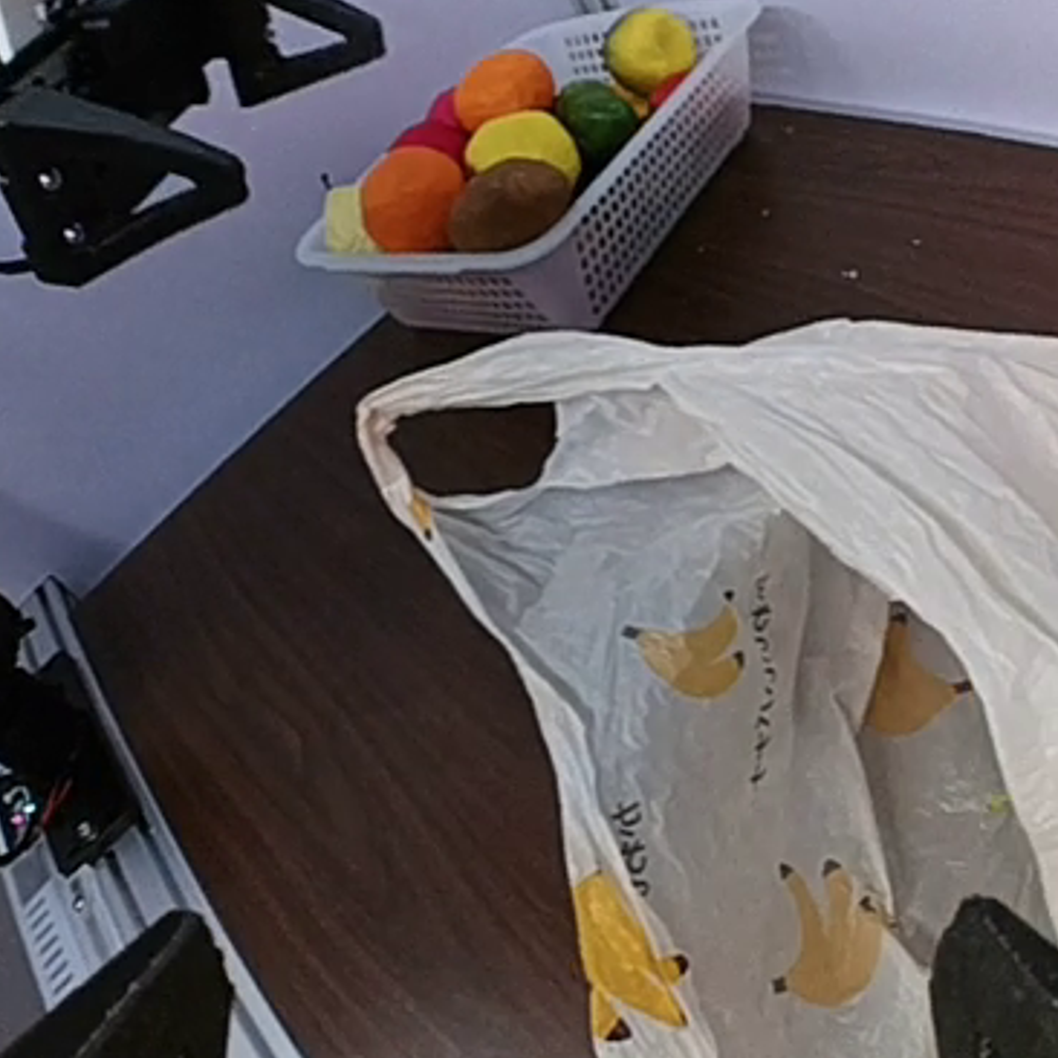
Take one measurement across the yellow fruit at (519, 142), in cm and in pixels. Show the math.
Actual span ≈ 7.1 cm
Opposite edges: (471, 137), (577, 149)
Apparent span = √((577 - 471)² + (149 - 137)²) = 107 px
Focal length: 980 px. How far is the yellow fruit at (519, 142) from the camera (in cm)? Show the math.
Depth = focal length · actual span / apparent span = 980 · 7.1 / 107 = 65.0 cm
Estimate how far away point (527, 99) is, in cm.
66.4
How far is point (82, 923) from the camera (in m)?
0.473
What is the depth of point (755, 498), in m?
0.347
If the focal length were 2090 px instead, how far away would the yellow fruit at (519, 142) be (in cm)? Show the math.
Depth = focal length · actual span / apparent span = 2090 · 7.1 / 107 = 138.7 cm
